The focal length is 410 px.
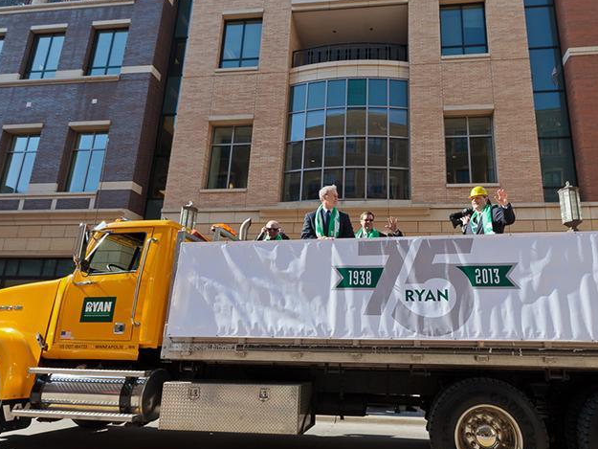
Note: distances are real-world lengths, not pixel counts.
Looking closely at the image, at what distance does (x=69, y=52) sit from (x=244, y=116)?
959cm

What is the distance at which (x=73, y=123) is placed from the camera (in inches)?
726

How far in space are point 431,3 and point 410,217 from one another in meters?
8.76

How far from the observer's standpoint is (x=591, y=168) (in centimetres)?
1251

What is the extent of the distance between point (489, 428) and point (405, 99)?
13.2m

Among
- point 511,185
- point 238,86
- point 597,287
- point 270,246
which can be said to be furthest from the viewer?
point 238,86

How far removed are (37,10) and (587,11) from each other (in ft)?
77.4

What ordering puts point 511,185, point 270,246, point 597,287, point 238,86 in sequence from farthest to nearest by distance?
point 238,86
point 511,185
point 270,246
point 597,287

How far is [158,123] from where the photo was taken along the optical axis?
62.6 ft

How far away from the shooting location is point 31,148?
18.8m

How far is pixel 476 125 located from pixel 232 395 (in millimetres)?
13061

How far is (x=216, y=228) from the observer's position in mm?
5975

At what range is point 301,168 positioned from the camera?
15047 millimetres

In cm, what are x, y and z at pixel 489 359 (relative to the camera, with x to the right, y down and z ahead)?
(194, 137, 390)

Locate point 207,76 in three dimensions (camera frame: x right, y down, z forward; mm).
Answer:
(-3499, -5794, 16944)

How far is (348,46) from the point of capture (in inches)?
677

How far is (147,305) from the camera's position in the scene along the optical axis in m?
5.48

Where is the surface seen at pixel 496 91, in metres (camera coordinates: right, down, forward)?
(7.02, -4.72, 13.99)

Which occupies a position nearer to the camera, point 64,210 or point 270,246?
point 270,246

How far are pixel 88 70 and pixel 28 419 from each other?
17.5 metres

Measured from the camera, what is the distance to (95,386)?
208 inches

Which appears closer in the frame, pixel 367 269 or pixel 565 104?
pixel 367 269

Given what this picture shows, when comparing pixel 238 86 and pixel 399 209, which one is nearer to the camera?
pixel 399 209
